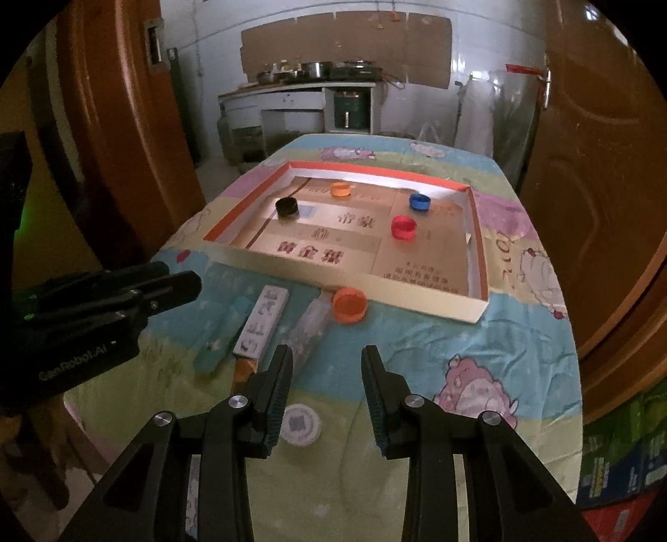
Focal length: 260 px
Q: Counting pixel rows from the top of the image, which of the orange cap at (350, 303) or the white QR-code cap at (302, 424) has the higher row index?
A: The white QR-code cap
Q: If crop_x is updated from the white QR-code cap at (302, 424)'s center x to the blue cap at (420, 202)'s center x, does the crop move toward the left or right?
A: Right
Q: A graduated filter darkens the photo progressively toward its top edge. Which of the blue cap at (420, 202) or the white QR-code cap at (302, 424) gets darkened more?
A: The blue cap
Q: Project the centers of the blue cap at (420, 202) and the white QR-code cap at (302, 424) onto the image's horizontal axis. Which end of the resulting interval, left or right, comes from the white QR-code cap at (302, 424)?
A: Left
